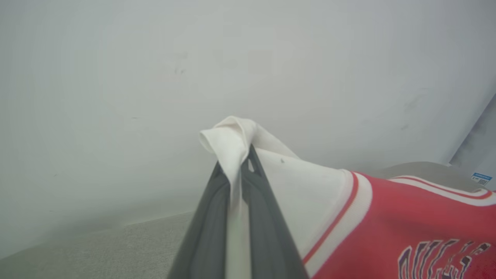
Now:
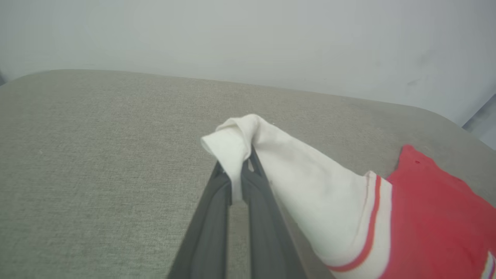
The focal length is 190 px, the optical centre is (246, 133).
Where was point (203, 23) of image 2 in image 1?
[185, 142]
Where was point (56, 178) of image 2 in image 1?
out of view
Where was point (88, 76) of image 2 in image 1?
[57, 266]
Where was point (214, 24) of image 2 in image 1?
[197, 140]
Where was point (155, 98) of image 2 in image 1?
out of view
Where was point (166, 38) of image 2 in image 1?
[146, 163]
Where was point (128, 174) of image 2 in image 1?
out of view
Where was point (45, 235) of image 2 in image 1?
out of view
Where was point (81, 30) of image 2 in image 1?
[52, 173]
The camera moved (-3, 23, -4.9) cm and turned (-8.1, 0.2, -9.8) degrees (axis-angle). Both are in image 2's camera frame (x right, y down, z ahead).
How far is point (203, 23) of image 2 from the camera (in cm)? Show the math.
Same point in image 1: (185, 142)
Lens distortion: small
Corrected for the turn = (185, 142) rotated by (8.1, -0.2, 9.8) degrees = (185, 105)
Shift in y = 105 - 23 = 82 px
Pixels from centre = 105 - 133 = -28 px
Depth = (focal length * move down - pixels from centre * move ahead) / shift = (190 * 23 - (-28) * (-4.9)) / 82 = (4370 - 137.2) / 82 = 4232.8 / 82 = 51.6 cm
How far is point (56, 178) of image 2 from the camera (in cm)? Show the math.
Same point in image 1: out of view, so can't triangulate
Depth ≈ 17.9 cm
